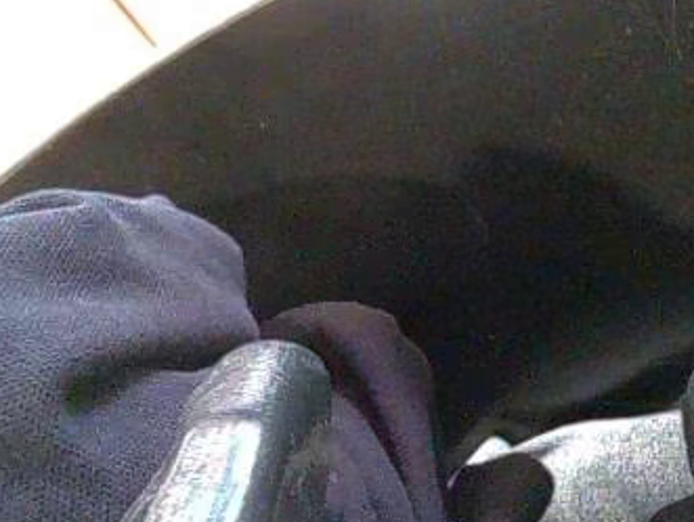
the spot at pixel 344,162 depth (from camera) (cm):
23.6
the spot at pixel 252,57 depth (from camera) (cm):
21.7
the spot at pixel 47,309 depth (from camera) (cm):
13.0
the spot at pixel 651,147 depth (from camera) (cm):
18.9
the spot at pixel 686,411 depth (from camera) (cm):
9.7
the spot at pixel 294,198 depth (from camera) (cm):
24.6
